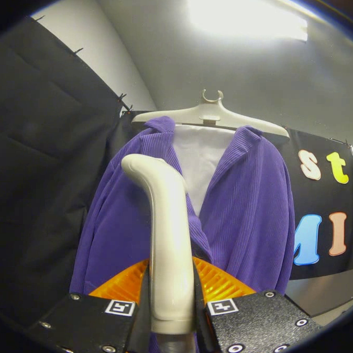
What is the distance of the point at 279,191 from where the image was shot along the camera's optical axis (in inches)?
10.13

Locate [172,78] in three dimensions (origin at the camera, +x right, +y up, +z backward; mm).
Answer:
(-45, 1714, -2207)

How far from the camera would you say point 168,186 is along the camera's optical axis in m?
0.151

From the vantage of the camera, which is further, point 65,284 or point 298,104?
point 298,104

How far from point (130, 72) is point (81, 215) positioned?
7.193 ft

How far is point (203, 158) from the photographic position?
1.023ft

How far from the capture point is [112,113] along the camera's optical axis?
1.086 meters

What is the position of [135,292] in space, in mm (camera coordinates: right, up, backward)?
(-25, -81, -81)

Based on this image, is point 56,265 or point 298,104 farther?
point 298,104

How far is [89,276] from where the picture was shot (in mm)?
213

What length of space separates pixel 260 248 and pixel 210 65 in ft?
8.105

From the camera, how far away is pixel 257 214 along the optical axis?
24.1 cm

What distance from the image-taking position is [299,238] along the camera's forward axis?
2.031 ft

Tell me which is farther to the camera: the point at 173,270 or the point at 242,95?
the point at 242,95

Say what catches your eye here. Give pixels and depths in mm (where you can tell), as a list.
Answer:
- pale plastic hanger (211, 115)
- garment steamer (166, 225): 124 mm
- purple corduroy jacket (243, 215): 238 mm
- white board (200, 163): 309 mm

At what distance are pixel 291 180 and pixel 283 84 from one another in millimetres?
2010

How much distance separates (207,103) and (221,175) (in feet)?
0.832

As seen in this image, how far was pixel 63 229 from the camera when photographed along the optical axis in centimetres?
61.7
